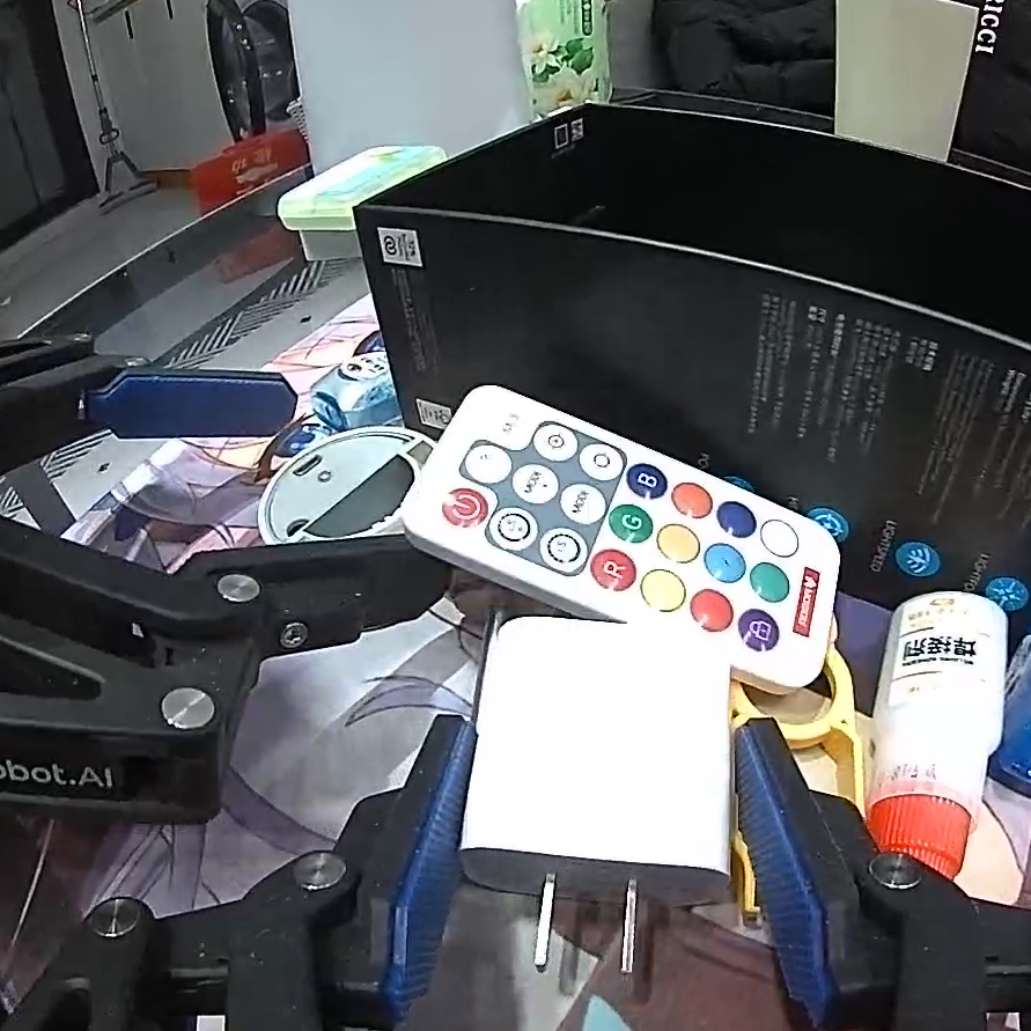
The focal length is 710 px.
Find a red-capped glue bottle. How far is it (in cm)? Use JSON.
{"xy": [948, 640], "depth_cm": 12.7}
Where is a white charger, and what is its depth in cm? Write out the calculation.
Position in the image: (601, 786)
Opposite edges: (468, 786), (730, 804)
Span in pixels = sqrt((730 - 468)^2 + (804 - 786)^2) = 263 px
Actual span: about 4.0 cm
Distance from the camera = focal length * actual span / span in pixels = 710 * 4.0 / 263 = 10.8 cm
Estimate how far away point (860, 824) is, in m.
0.088
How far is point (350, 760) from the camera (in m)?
0.135
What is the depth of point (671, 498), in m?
0.142
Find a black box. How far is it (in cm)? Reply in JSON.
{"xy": [883, 337], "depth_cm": 11.0}
